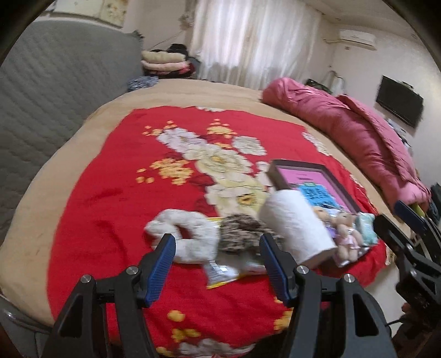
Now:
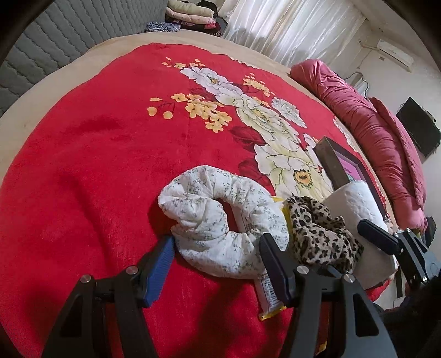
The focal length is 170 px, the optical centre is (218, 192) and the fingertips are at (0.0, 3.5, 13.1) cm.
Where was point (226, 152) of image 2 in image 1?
[185, 197]
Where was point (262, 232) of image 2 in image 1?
[200, 237]
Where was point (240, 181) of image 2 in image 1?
[186, 214]
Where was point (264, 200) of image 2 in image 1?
[201, 222]
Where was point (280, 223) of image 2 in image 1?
[213, 232]
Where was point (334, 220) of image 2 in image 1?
[252, 223]
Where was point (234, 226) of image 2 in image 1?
[187, 236]
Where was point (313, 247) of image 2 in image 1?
[227, 240]
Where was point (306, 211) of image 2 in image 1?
[235, 222]
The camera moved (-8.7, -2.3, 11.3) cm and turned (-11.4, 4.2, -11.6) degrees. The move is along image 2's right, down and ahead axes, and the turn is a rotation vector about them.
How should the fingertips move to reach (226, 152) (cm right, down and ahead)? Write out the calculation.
In image 1: (185, 197)
Lens distortion: small
Corrected for the turn = (185, 197) rotated by (11.4, -4.2, 11.6) degrees = (174, 155)
Parallax in x = 174 − 226 = -52 px
Pixels from centre = 174 − 218 = -44 px
Depth = (focal length × move right − pixels from centre × move ahead) / parallax = (170 × (-8.7) − (-44) × 11.3) / (-52) = (-1479 − (-497.2)) / (-52) = -981.8 / (-52) = 18.9 cm
Right of the camera ≈ 0.8 cm
Down from the camera ≈ -4.6 cm
From the fingertips = (right, down, depth) − fingertips = (0.8, -4.6, 18.9) − (0.0, 3.5, 13.1) = (0.8, -8.1, 5.8) cm
Between the fingers? no
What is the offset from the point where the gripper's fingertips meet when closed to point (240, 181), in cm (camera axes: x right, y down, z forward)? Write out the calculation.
In image 1: (186, 214)
Lens distortion: small
Corrected for the turn = (186, 214) rotated by (11.4, -4.2, 11.6) degrees = (173, 172)
Parallax in x = 173 − 240 = -67 px
Pixels from centre = 173 − 218 = -45 px
Depth = (focal length × move right − pixels from centre × move ahead) / parallax = (170 × (-8.7) − (-45) × 11.3) / (-67) = (-1479 − (-508.5)) / (-67) = -970.5 / (-67) = 14.5 cm
Right of the camera = (x − centre x) × depth / focal length = (240 − 218) × 14.5 / 170 = 1.9 cm
Down from the camera = (y − centre y) × depth / focal length = (181 − 192) × 14.5 / 170 = -0.9 cm
From the fingertips = (right, down, depth) − fingertips = (1.9, -0.9, 14.5) − (0.0, 3.5, 13.1) = (1.9, -4.4, 1.4) cm
Between the fingers? no
